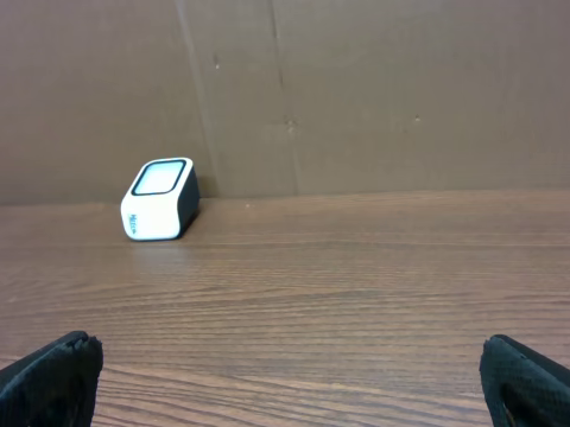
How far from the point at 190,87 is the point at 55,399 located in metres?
0.608

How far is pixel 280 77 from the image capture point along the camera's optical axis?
58.2 cm

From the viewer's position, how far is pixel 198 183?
70.8 centimetres

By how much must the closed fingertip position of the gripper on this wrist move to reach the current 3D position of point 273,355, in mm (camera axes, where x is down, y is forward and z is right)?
(91, 247, -13)

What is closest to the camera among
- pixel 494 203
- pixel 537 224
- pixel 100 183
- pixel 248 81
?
pixel 537 224

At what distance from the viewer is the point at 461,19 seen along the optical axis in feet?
1.596

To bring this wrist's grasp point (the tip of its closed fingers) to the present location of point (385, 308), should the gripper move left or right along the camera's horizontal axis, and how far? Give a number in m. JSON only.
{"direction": "right", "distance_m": 0.095}

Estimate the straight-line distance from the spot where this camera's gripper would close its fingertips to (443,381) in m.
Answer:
0.249

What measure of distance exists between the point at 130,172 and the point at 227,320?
1.511 feet

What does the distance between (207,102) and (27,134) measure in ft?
1.327

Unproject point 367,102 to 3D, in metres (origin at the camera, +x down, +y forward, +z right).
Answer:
(-0.164, 0.565, 0.122)

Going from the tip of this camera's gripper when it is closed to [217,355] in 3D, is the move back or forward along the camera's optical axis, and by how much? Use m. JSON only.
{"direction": "forward", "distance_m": 0.258}

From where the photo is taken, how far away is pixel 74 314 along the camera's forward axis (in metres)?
0.441

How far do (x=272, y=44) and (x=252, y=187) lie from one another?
0.783 feet

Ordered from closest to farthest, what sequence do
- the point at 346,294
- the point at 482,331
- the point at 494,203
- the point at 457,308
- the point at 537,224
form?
the point at 482,331 < the point at 457,308 < the point at 346,294 < the point at 537,224 < the point at 494,203

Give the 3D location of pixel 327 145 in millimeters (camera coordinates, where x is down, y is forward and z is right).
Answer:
(-109, 611, 67)

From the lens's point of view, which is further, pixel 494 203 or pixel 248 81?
pixel 248 81

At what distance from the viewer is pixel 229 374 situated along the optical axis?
0.330 metres

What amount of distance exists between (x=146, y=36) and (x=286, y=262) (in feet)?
1.396

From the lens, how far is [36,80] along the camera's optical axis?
704 mm

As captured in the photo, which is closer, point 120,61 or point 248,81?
point 248,81

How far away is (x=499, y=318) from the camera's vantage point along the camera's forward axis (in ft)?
1.112

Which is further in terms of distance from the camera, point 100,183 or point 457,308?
point 100,183

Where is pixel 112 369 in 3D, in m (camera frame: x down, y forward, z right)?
(0.143, 0.356, -0.158)

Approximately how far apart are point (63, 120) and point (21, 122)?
102 millimetres

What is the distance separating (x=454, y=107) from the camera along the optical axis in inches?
21.12

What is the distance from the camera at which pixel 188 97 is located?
63.8 cm
